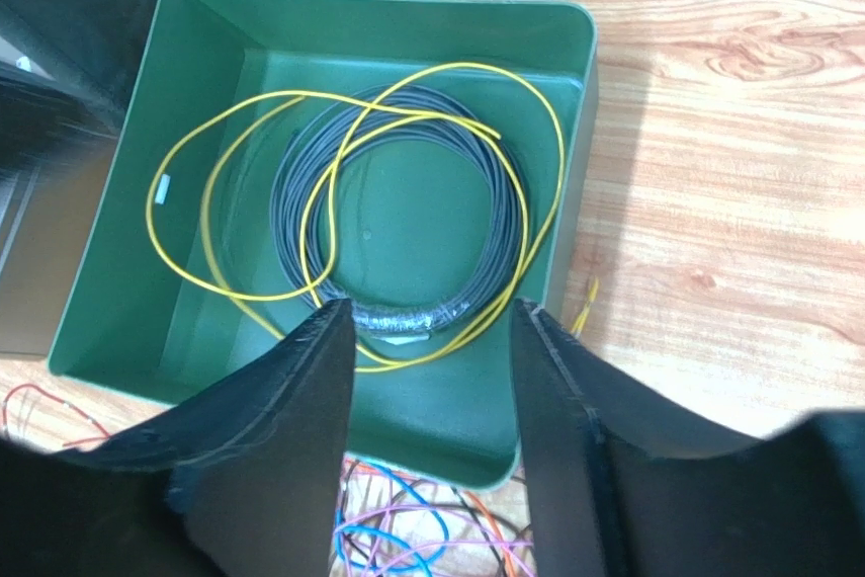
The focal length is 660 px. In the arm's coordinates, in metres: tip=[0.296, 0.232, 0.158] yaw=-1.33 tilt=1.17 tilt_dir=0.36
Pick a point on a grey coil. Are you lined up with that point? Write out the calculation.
Grey coil: pixel (316, 142)
Spot straight below the gripper: (526, 370)
Offset right in the picture ≈ -0.097 m
Offset up in the picture ≈ 0.114 m
Picture right, in the arm's axes = (cos(yaw), sin(yaw)) = (cos(-1.33), sin(-1.33)) = (0.238, -0.971)
Picture up, in the arm's axes = (-sin(yaw), cos(yaw)) = (0.971, 0.238)
Move = offset right * picture right + offset up * picture up = -0.097 * (0.238, -0.971) + 0.114 * (0.971, 0.238) = (0.088, 0.121) m
Goal = tip + move = (0.296, 0.232) + (0.088, 0.121) = (0.384, 0.353) m
Distance to move = sqrt(0.088^2 + 0.121^2) = 0.150 m
Lined up (within 0.02 m)? 0.150 >= 0.02, so no
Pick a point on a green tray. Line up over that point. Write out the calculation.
Green tray: pixel (154, 336)
Spot straight below the gripper: (526, 370)
Offset right in the picture ≈ -0.180 m
Offset up in the picture ≈ 0.021 m
Picture right, in the arm's axes = (cos(yaw), sin(yaw)) = (cos(-1.33), sin(-1.33)) = (0.238, -0.971)
Picture up, in the arm's axes = (-sin(yaw), cos(yaw)) = (0.971, 0.238)
Move = offset right * picture right + offset up * picture up = -0.180 * (0.238, -0.971) + 0.021 * (0.971, 0.238) = (-0.022, 0.180) m
Goal = tip + move = (0.296, 0.232) + (-0.022, 0.180) = (0.274, 0.412) m
Distance to move = sqrt((-0.022)^2 + 0.180^2) = 0.181 m
Already lined up (within 0.02 m)? 0.181 >= 0.02, so no
